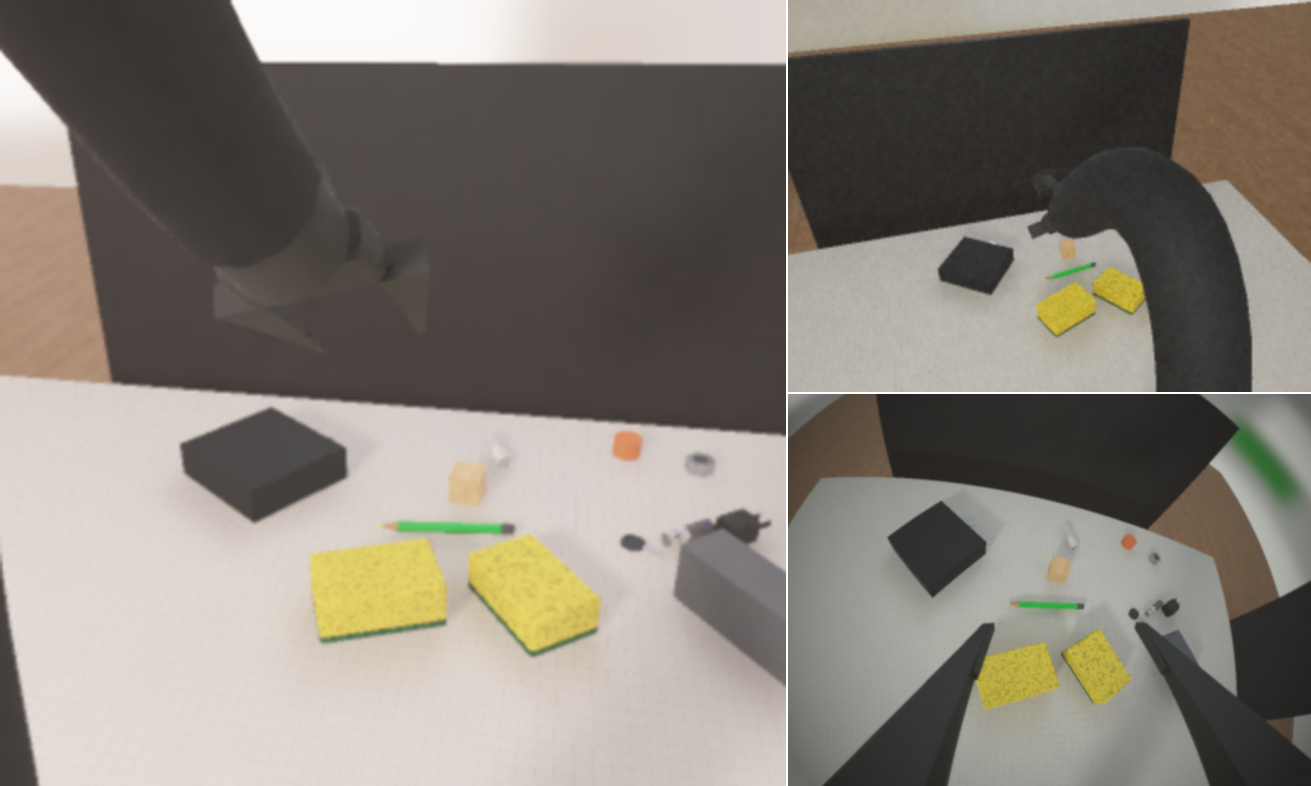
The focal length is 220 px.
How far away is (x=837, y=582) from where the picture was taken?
0.262m

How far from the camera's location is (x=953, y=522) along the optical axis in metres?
0.326

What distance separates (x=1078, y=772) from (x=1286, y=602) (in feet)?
5.656

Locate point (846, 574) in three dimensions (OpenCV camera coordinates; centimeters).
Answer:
(-34.9, -2.5, 27.2)

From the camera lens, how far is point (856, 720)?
0.648 ft

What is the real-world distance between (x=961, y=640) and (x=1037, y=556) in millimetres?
190

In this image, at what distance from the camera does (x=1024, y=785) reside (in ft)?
0.760

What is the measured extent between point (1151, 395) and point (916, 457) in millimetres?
831

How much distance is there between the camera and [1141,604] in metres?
0.408

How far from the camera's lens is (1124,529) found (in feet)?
1.570

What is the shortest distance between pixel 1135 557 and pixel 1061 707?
0.332m

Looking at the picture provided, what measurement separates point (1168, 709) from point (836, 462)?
9.772ft

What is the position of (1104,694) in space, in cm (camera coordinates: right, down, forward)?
(7.8, 14.7, 28.5)

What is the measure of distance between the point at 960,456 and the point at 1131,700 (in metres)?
0.880

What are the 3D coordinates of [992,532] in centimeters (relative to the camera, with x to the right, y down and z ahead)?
(-10.1, -10.3, 38.2)

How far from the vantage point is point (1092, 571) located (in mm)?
405

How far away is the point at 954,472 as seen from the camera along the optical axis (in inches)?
28.77

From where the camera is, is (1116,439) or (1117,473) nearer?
(1116,439)

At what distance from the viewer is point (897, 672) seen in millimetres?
250
